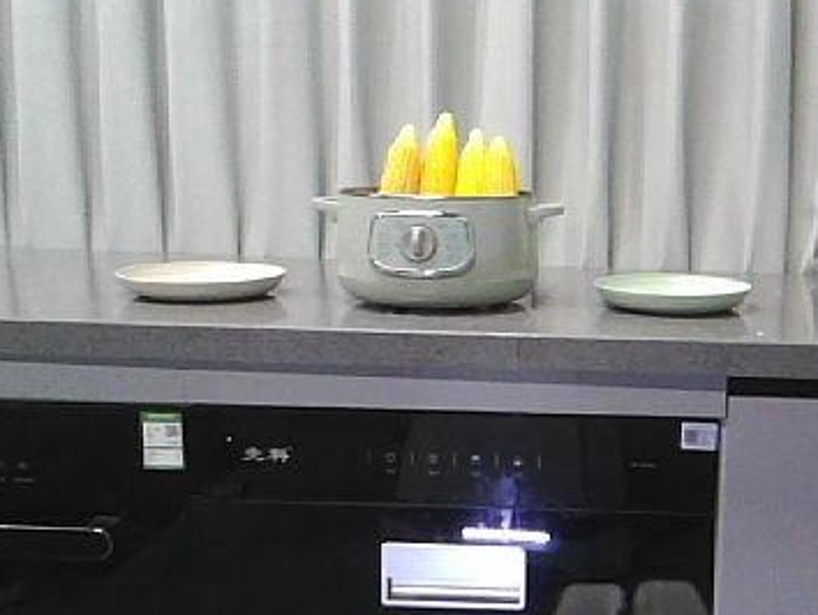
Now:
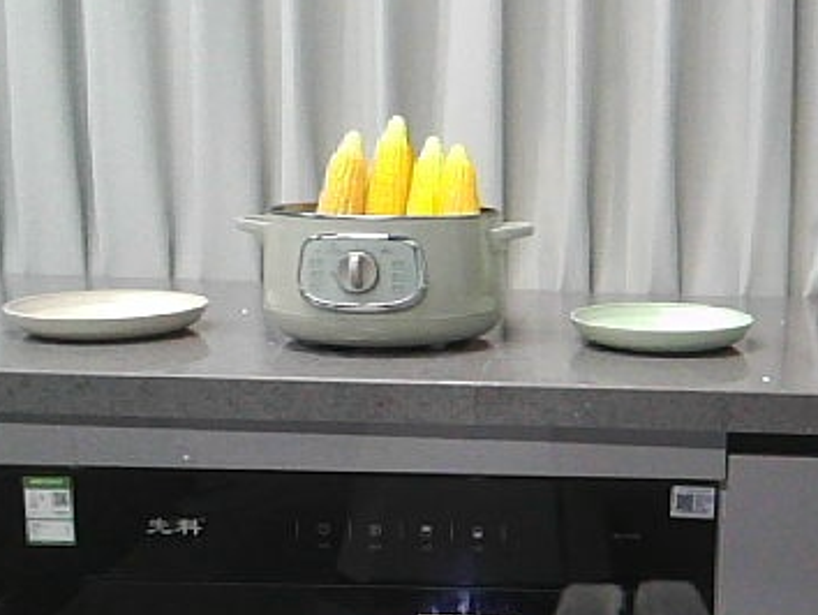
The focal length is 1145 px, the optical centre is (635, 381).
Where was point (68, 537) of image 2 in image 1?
[178, 463]
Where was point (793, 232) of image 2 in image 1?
[791, 215]
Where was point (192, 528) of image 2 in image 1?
[281, 456]
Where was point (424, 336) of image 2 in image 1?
[472, 298]
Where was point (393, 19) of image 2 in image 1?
[438, 26]
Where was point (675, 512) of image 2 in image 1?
[684, 444]
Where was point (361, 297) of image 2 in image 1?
[421, 264]
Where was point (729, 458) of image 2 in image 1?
[728, 399]
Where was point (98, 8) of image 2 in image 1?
[178, 16]
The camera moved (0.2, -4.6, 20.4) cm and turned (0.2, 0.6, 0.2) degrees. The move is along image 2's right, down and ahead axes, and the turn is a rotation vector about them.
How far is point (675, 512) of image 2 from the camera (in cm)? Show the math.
Match in image 1: (684, 444)
Lens distortion: small
Without the rotation = (684, 444) rotated by (-0.2, -0.6, -0.2) degrees = (672, 448)
Shift in y = 448 - 512 = -64 px
Pixels from centre = 448 - 381 = 67 px
Depth = (focal length * move down - pixels from centre * move ahead) / shift = (1145 * (-4.6) - 67 * 20.4) / (-64) = (-5267 - 1366.8) / (-64) = -6633.8 / (-64) = 103.7 cm
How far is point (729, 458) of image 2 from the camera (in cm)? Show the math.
Match in image 1: (728, 399)
Lens distortion: small
Without the rotation = (728, 399) rotated by (-0.2, -0.6, -0.2) degrees = (716, 403)
Shift in y = 403 - 458 = -55 px
Pixels from centre = 403 - 381 = 22 px
Depth = (focal length * move down - pixels from centre * move ahead) / shift = (1145 * (-4.6) - 22 * 20.4) / (-55) = (-5267 - 448.8) / (-55) = -5715.8 / (-55) = 103.9 cm
